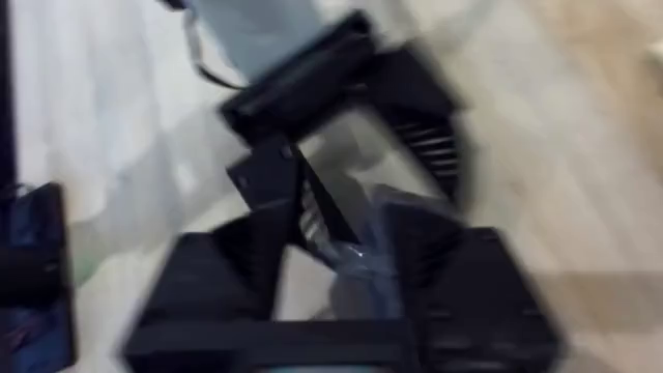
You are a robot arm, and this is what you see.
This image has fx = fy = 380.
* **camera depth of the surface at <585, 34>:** 28.3 centimetres
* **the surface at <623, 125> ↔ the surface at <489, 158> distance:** 8.9 centimetres
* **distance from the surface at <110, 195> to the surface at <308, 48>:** 31.5 centimetres
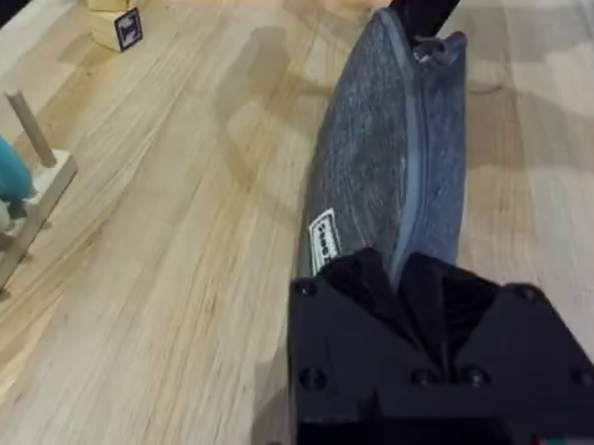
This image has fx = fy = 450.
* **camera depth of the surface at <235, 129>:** 34.0 centimetres
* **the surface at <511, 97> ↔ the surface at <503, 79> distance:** 2.4 centimetres
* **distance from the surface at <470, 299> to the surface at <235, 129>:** 24.7 centimetres
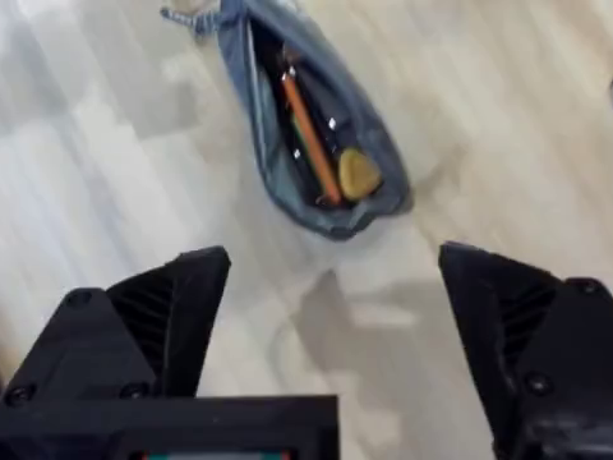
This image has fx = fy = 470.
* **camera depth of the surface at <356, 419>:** 39.8 centimetres
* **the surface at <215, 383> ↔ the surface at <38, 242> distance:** 21.7 centimetres
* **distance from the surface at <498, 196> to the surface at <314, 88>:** 17.8 centimetres
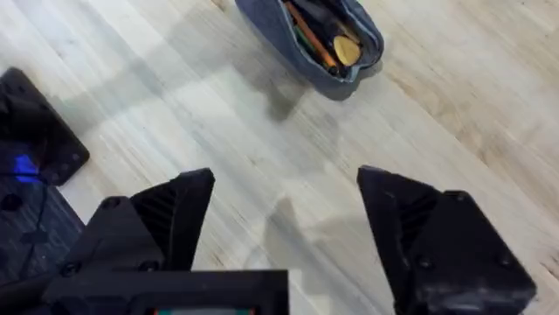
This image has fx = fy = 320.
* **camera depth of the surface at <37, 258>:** 139.6 centimetres
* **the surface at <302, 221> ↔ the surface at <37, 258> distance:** 151.8 centimetres
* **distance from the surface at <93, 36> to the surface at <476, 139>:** 57.7 centimetres
